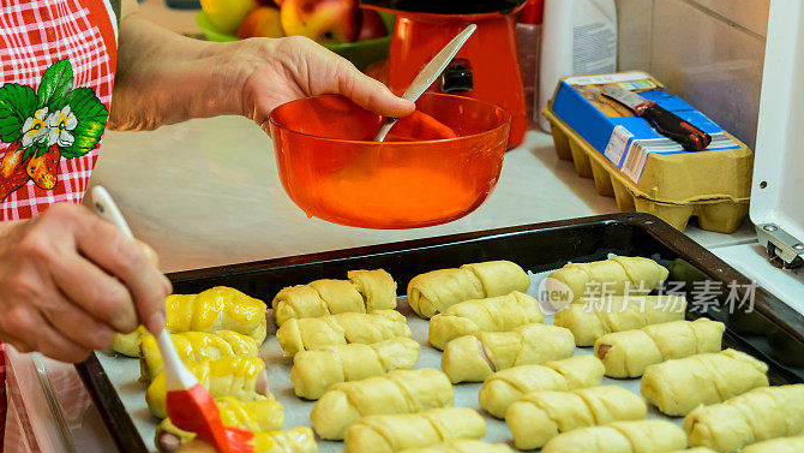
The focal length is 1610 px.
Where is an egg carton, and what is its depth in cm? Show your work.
Pixel: (667, 180)
Edges: (557, 154), (749, 202)
Apparent size = √((749 − 557)² + (202 − 154)²) = 198 px
True size ≈ 15.1 cm
Distance = focal length × true size ÷ apparent size = 1610 × 15.1 ÷ 198 = 122.8 cm
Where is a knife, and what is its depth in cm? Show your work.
Pixel: (429, 75)
Edges: (375, 141), (472, 24)
Apparent size = √((472 − 375)² + (141 − 24)²) = 152 px
True size ≈ 10.9 cm
Distance = focal length × true size ÷ apparent size = 1610 × 10.9 ÷ 152 = 115.5 cm
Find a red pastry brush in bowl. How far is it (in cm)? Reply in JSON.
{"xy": [184, 382], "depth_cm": 94.8}
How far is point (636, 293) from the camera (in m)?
1.149
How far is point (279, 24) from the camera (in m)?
1.600
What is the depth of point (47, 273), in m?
0.884
